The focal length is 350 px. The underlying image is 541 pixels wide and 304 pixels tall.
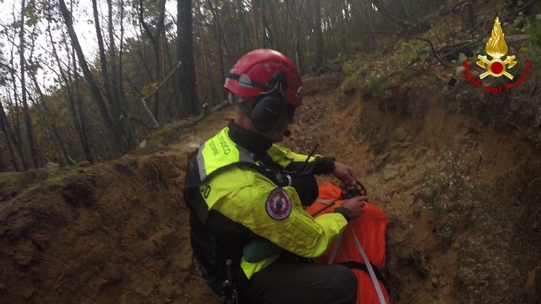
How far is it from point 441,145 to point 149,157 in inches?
120

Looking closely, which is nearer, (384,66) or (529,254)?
(529,254)

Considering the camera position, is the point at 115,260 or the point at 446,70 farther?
the point at 446,70

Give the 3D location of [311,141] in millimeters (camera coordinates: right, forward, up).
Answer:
(598, 5141, 145)

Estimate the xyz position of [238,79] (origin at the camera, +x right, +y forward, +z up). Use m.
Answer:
(-0.20, 2.20, 0.45)

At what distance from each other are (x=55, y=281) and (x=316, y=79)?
5328 mm

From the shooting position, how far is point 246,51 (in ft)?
39.0

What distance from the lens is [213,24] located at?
1343 centimetres

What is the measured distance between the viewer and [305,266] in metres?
2.16

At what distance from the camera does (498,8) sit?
5086mm

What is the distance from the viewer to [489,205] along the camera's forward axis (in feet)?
9.45

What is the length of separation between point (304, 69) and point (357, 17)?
201 centimetres

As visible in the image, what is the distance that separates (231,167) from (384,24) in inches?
302

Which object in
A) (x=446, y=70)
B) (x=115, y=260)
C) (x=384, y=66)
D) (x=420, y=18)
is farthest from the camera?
(x=420, y=18)

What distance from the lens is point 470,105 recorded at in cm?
327

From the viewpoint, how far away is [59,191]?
3090 millimetres

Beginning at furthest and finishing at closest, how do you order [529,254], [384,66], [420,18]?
[420,18]
[384,66]
[529,254]

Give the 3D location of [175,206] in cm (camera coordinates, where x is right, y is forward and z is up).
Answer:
(-101, 375, -58)

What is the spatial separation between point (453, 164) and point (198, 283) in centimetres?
258

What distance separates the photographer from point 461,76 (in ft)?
11.6

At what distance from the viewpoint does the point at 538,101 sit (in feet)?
8.77

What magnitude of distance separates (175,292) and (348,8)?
854cm
